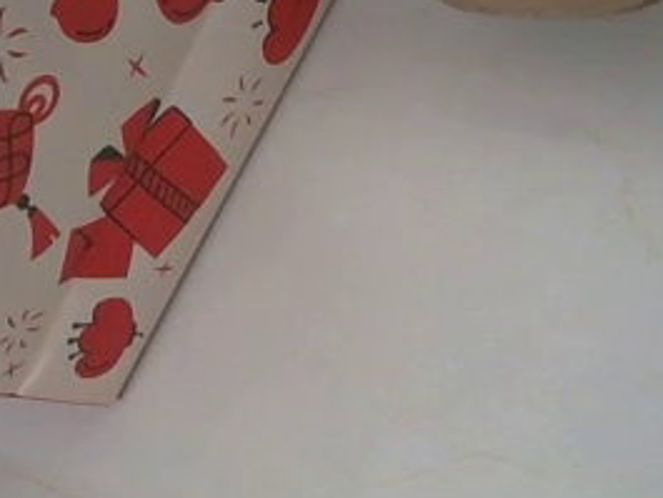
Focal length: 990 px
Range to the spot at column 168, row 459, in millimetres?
about 396 mm
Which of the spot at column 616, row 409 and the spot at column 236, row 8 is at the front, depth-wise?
the spot at column 616, row 409
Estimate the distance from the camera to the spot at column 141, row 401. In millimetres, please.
about 410 mm
